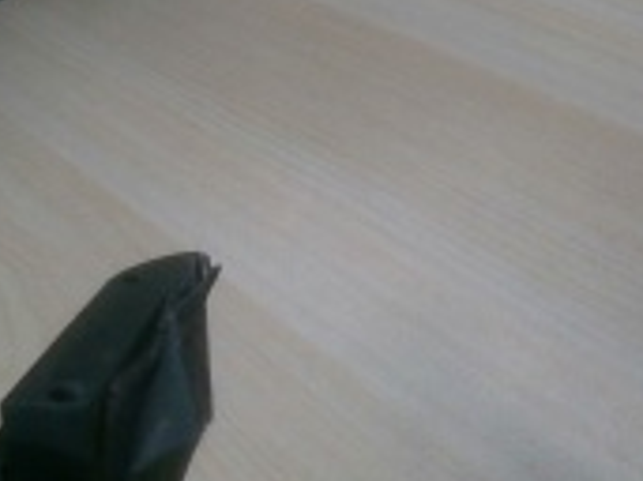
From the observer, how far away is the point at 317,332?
0.174 m

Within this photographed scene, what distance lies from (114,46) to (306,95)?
0.073 m

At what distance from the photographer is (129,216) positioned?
21.1 cm

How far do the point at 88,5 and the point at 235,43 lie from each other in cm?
6.5

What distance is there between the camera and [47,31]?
0.270 meters

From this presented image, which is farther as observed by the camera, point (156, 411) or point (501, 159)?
point (501, 159)

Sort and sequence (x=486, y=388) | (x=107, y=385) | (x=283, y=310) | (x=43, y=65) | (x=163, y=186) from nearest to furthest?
(x=107, y=385) < (x=486, y=388) < (x=283, y=310) < (x=163, y=186) < (x=43, y=65)

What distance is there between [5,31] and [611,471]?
23.5cm

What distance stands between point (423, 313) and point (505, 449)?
34 millimetres

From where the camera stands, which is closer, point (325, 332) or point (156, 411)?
point (156, 411)

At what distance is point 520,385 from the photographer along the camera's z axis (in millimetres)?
154

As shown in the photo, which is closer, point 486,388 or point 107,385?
point 107,385

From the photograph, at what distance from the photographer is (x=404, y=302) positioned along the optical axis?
0.172m

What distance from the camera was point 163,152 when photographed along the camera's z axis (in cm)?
22.1

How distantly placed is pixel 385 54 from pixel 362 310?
7.8 cm

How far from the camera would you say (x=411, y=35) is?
0.220 meters

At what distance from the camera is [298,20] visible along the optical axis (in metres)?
0.237

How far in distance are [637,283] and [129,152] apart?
136 millimetres

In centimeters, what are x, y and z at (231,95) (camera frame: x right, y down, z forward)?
(-2.4, -4.0, 22.7)

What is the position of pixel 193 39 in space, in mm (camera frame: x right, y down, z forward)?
(-37, -60, 246)

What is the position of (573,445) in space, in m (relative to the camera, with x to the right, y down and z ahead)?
(0.046, 0.037, 0.144)

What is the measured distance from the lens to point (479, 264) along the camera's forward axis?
172mm

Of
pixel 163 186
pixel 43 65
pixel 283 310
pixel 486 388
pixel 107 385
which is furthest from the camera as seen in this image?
pixel 43 65
